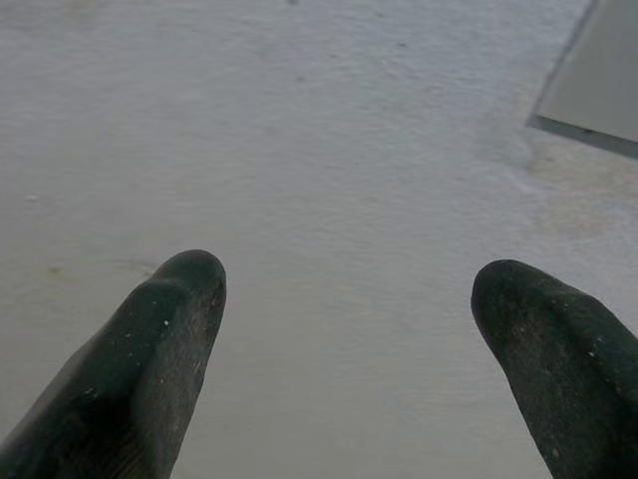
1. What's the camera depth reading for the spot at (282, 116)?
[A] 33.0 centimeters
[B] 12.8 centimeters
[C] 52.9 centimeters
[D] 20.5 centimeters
[D] 20.5 centimeters
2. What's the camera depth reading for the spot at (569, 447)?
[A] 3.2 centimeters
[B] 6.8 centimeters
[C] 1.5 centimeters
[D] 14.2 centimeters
[B] 6.8 centimeters
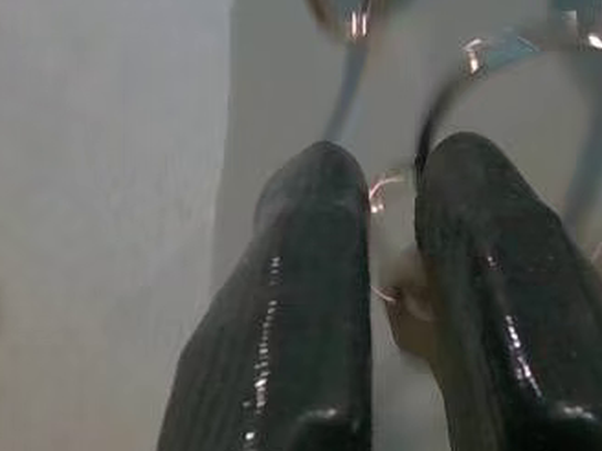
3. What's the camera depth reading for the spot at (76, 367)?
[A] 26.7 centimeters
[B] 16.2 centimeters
[A] 26.7 centimeters
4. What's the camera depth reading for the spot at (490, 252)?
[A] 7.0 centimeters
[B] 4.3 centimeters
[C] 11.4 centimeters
[A] 7.0 centimeters
